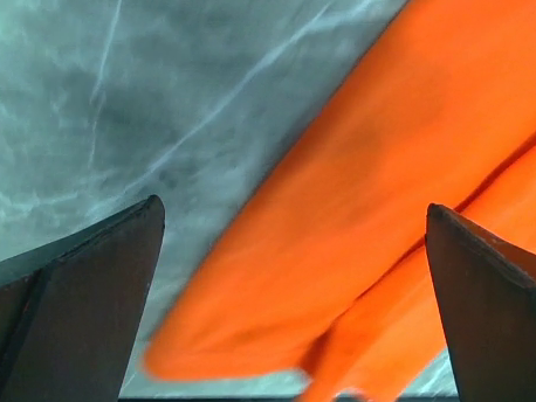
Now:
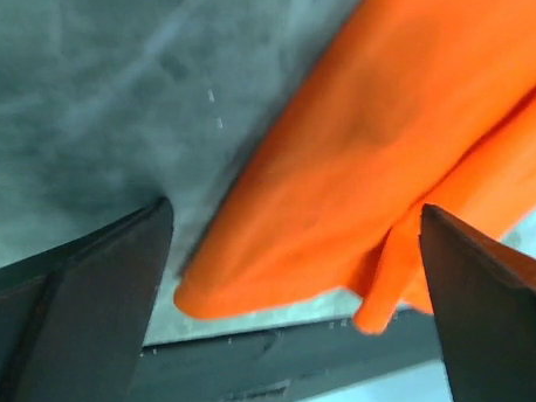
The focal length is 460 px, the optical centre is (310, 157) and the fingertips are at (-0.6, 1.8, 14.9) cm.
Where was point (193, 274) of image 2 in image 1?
[162, 338]
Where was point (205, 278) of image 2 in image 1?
[171, 342]
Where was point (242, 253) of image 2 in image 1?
[203, 323]
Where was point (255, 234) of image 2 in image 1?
[215, 308]
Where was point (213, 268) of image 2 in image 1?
[178, 334]
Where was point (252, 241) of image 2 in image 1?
[212, 314]
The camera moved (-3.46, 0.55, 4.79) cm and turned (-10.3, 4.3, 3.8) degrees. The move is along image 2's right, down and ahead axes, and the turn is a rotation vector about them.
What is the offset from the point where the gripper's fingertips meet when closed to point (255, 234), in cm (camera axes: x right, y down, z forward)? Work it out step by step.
Same point in image 1: (215, 308)
Lens distortion: small
Corrected for the turn = (215, 308) rotated by (10.3, -4.3, -3.8) degrees = (191, 229)
Parallax in x = 191 − 255 = -64 px
Pixels from centre = 191 − 310 = -119 px
Depth = (focal length × move right − pixels from centre × move ahead) / parallax = (460 × (-3.46) − (-119) × 4.79) / (-64) = (-1591.6 − (-570.01)) / (-64) = -1021.59 / (-64) = 16.0 cm
Right of the camera = (x − centre x) × depth / focal length = (255 − 310) × 16.0 / 460 = -1.9 cm
Down from the camera = (y − centre y) × depth / focal length = (234 − 157) × 16.0 / 460 = 2.7 cm
From the fingertips = (right, down, depth) − fingertips = (-1.9, 2.7, 16.0) − (-0.6, 1.8, 14.9) = (-1.3, 0.9, 1.1) cm
Would closing now pinch that exact spot? maybe
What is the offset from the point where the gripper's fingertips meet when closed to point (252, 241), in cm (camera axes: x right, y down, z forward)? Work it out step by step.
Same point in image 1: (212, 314)
Lens distortion: small
Corrected for the turn = (212, 314) rotated by (10.3, -4.3, -3.8) degrees = (188, 235)
Parallax in x = 188 − 252 = -64 px
Pixels from centre = 188 − 310 = -122 px
Depth = (focal length × move right − pixels from centre × move ahead) / parallax = (460 × (-3.46) − (-122) × 4.79) / (-64) = (-1591.6 − (-584.38)) / (-64) = -1007.22 / (-64) = 15.7 cm
Right of the camera = (x − centre x) × depth / focal length = (252 − 310) × 15.7 / 460 = -2.0 cm
Down from the camera = (y − centre y) × depth / focal length = (241 − 157) × 15.7 / 460 = 2.9 cm
From the fingertips = (right, down, depth) − fingertips = (-2.0, 2.9, 15.7) − (-0.6, 1.8, 14.9) = (-1.4, 1.1, 0.8) cm
Would closing now pinch that exact spot? maybe
